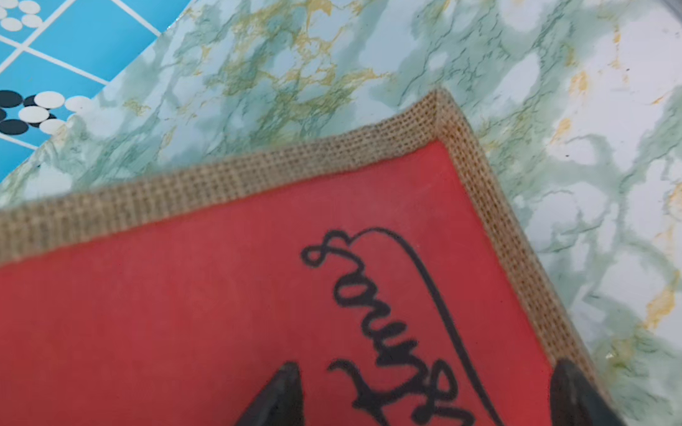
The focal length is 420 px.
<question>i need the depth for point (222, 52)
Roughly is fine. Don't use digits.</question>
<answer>forty-one centimetres</answer>
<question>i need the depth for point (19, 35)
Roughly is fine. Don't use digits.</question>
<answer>forty-four centimetres</answer>
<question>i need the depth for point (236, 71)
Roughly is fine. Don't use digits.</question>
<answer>forty centimetres</answer>
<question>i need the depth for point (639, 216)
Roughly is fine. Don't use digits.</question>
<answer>twenty-four centimetres</answer>
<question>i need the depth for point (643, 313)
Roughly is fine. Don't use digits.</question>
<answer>twenty-three centimetres</answer>
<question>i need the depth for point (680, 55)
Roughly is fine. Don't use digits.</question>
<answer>twenty-three centimetres</answer>
